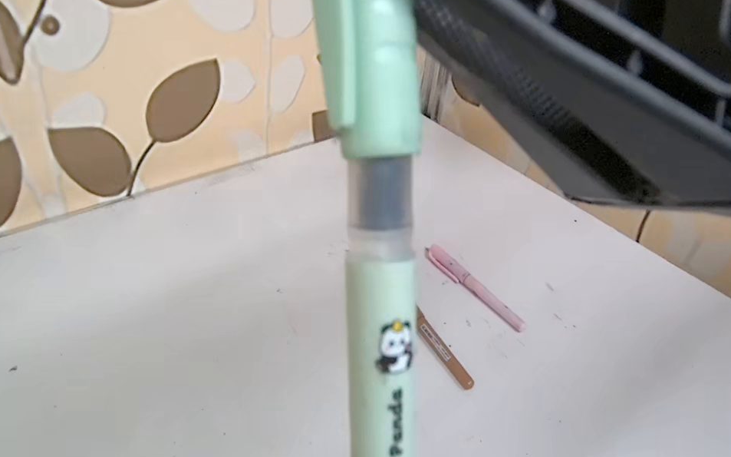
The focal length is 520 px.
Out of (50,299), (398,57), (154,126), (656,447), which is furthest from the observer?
(154,126)

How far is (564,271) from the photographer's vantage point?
0.58 metres

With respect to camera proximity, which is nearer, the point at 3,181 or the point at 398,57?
the point at 398,57

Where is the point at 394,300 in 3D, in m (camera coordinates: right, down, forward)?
(0.005, 0.010, 0.078)

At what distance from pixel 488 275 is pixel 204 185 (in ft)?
1.20

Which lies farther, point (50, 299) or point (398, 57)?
point (50, 299)

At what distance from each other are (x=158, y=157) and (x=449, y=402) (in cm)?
45.4

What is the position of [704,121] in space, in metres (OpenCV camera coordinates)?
(0.051, -0.015, 0.076)

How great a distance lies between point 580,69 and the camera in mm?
77

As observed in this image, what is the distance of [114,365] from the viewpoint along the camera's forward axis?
17.11 inches

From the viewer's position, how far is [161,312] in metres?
0.48

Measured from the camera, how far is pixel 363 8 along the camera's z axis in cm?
7.7

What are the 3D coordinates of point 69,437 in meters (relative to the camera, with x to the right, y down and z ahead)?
(-0.219, 0.145, 0.381)

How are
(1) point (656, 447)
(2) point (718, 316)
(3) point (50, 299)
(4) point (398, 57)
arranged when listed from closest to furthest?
(4) point (398, 57) < (1) point (656, 447) < (3) point (50, 299) < (2) point (718, 316)

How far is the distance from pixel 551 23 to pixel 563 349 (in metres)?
0.47

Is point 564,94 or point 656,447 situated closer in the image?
point 564,94

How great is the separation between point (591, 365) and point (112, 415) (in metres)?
0.42

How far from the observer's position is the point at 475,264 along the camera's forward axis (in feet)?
1.90

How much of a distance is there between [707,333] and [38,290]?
26.41 inches

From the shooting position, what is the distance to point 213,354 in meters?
0.45

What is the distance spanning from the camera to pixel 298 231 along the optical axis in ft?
1.96

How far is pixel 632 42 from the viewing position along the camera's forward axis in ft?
0.25

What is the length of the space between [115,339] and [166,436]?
0.370 feet
